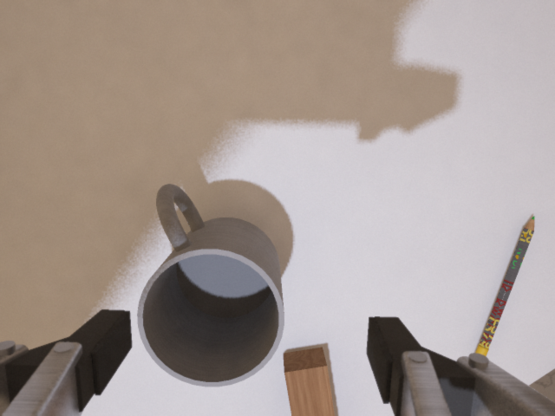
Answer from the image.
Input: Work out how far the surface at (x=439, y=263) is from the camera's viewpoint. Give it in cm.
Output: approximately 32.2 cm
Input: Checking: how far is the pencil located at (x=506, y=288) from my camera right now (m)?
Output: approximately 0.318 m
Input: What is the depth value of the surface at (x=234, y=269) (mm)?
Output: approximately 315 mm
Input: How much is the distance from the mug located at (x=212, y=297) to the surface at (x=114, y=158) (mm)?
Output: approximately 125 mm
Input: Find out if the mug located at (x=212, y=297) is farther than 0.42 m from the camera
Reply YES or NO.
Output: NO
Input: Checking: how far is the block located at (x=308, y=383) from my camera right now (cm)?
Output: approximately 30.6 cm
